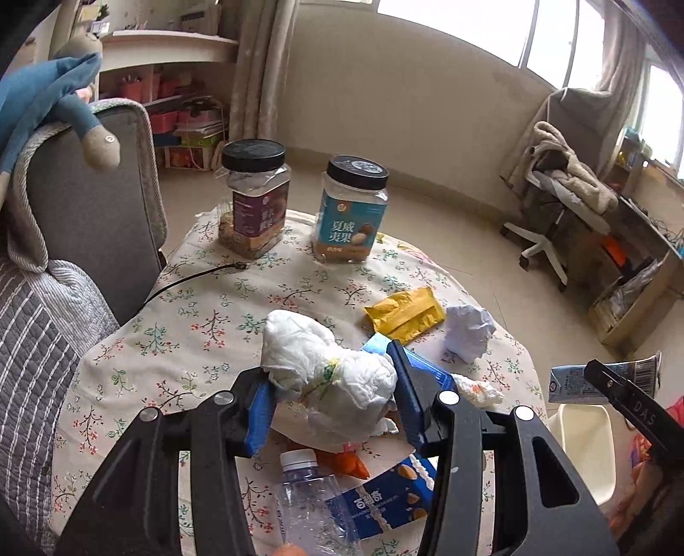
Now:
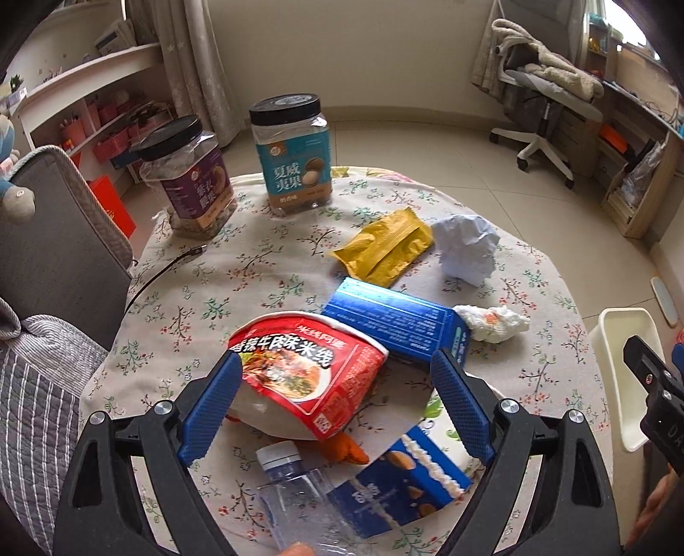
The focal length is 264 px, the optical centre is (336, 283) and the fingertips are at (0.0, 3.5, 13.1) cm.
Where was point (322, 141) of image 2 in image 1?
[380, 212]
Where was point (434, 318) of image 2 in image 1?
[437, 378]
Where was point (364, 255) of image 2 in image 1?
[388, 317]
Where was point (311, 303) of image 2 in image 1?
[338, 343]
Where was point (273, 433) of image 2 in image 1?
[298, 441]
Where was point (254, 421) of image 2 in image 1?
[283, 427]
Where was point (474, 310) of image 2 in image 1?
[465, 380]
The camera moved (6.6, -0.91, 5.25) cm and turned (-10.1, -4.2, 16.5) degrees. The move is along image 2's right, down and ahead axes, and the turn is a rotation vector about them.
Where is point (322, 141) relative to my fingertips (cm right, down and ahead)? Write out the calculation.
In image 1: (380, 212)
Lens distortion: significant, but it mostly cancels in the depth
Without the rotation = (380, 212) rotated by (10.1, 4.2, -16.5) degrees = (373, 145)
Disparity in x = 373 - 322 = 51 px
Pixels from centre = 373 - 336 = 37 px
Depth = (focal length · move right - pixels from centre · move ahead) / disparity = (264 · 6.6 - 37 · 5.25) / 51 = (1742.4 - 194.25) / 51 = 1548.15 / 51 = 30.4 cm
Right of the camera ≈ -1.8 cm
Down from the camera ≈ -18.3 cm
Offset = (right, down, depth) - fingertips = (-1.8, -18.3, 30.4) - (0.0, 3.5, 13.1) = (-1.8, -21.8, 17.3) cm
Would closing now pinch that exact spot? no
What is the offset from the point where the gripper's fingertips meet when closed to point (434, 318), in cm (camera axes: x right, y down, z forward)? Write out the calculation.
In image 1: (437, 378)
Lens distortion: too large to triangulate
Depth by eye ≈ 21.1 cm
Right of the camera ≈ 8.3 cm
Down from the camera ≈ 2.9 cm
Offset = (right, down, depth) - fingertips = (8.3, 2.9, 21.1) - (0.0, 3.5, 13.1) = (8.3, -0.6, 8.0) cm
Would closing now pinch that exact spot? no
